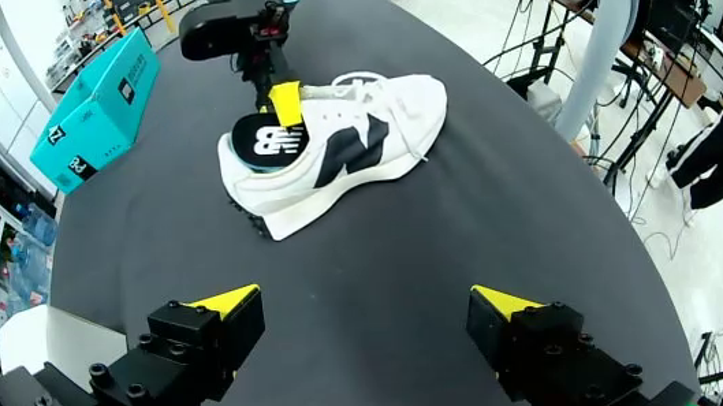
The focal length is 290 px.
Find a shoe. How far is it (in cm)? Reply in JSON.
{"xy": [373, 126], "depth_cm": 29.1}
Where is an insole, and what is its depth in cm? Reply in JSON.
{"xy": [267, 146], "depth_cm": 26.0}
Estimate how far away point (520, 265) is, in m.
0.261
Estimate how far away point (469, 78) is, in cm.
43.2
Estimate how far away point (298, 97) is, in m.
0.258
